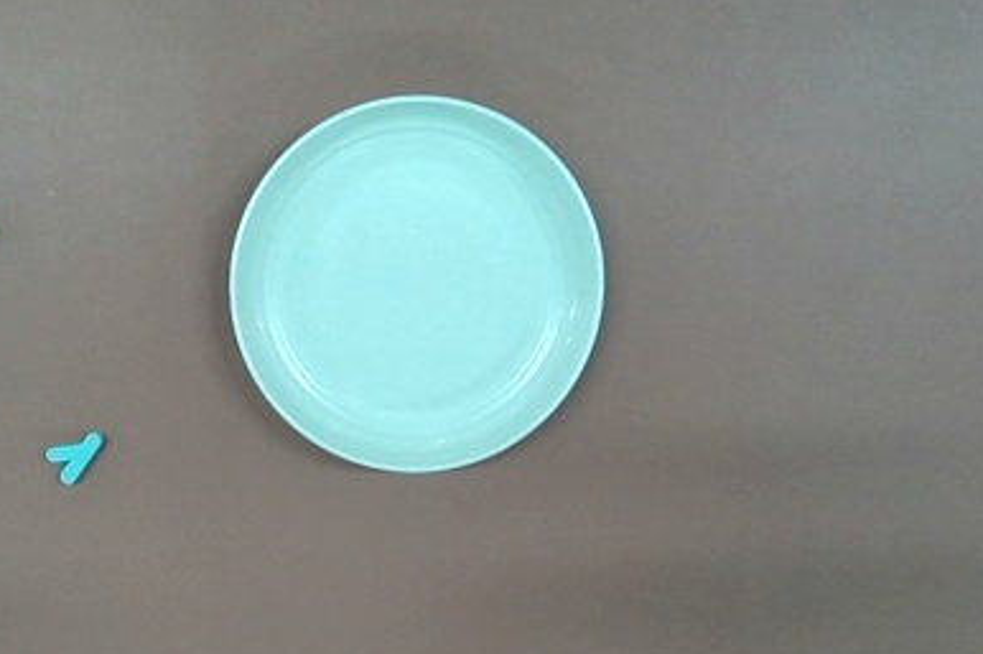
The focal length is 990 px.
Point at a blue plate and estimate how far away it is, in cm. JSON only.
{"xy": [421, 258], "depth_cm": 54.0}
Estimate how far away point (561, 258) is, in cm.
53.1
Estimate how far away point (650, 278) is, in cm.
54.6
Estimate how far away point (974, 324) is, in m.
0.552
